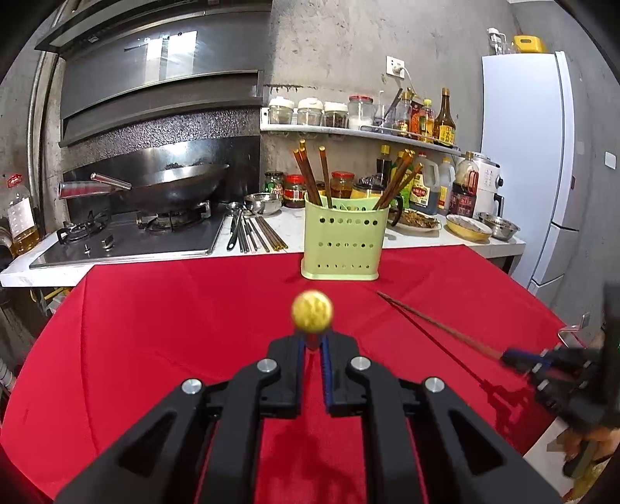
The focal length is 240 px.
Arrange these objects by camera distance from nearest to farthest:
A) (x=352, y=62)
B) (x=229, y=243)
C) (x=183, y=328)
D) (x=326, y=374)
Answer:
(x=326, y=374) < (x=183, y=328) < (x=229, y=243) < (x=352, y=62)

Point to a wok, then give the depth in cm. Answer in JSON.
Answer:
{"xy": [174, 186], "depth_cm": 46.7}

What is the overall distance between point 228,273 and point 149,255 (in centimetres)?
21.6

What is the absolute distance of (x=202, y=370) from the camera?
0.749ft

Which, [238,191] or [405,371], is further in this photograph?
[238,191]

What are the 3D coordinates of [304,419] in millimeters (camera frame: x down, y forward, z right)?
(149, 190, -4)

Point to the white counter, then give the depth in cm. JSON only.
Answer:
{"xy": [294, 229], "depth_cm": 63.8}

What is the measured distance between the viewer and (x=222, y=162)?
29.91 inches

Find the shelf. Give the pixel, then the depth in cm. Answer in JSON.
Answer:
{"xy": [360, 133], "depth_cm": 68.7}

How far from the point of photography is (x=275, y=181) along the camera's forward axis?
2.561 feet

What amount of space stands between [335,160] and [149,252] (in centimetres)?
70.3

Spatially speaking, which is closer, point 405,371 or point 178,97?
point 405,371

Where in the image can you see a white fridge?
(543,163)

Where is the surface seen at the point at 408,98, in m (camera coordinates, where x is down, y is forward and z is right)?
(-0.613, 0.692, 0.373)

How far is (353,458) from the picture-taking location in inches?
5.99

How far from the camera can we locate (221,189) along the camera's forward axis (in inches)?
31.68

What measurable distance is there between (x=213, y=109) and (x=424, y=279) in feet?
2.712

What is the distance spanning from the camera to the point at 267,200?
0.721 m

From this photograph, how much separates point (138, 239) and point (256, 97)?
58.1 cm

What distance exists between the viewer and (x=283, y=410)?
62 mm

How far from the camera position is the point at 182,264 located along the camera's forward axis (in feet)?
1.407
